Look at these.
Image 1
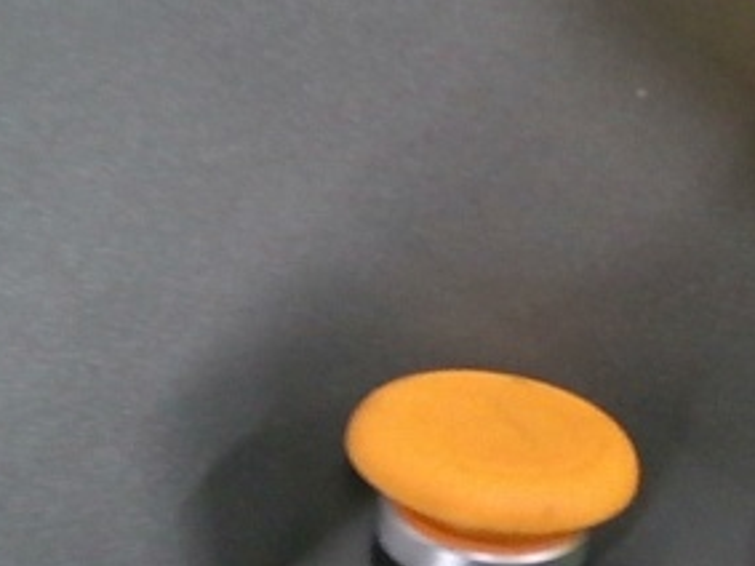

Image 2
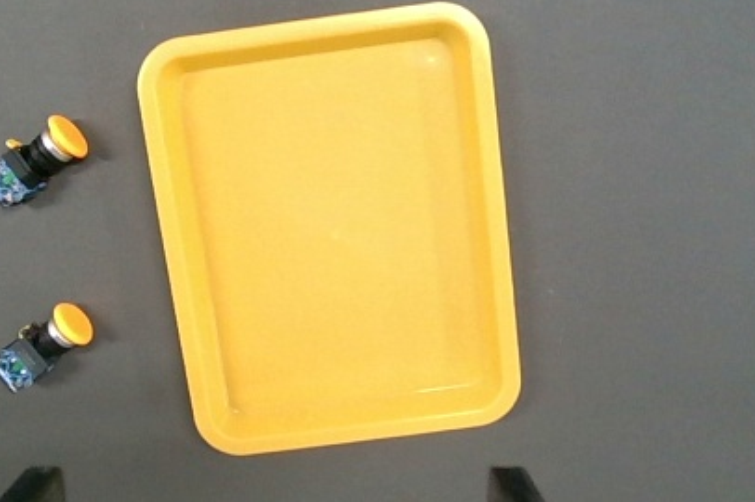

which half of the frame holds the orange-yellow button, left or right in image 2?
left

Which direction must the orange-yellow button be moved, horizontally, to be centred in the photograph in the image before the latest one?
left

